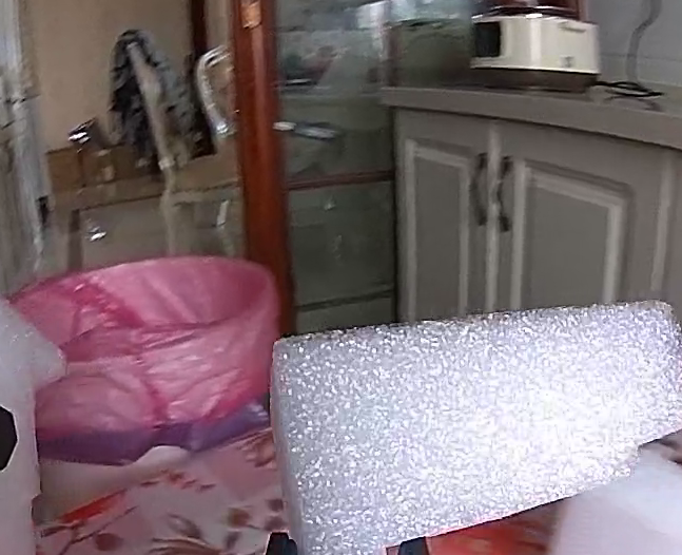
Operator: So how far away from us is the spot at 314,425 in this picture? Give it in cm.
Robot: 11 centimetres
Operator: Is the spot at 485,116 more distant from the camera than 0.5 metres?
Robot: yes
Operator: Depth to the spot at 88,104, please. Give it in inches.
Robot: 207 inches
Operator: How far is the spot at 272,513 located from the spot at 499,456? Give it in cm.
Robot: 26 centimetres
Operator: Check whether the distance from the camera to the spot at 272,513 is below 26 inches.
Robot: yes
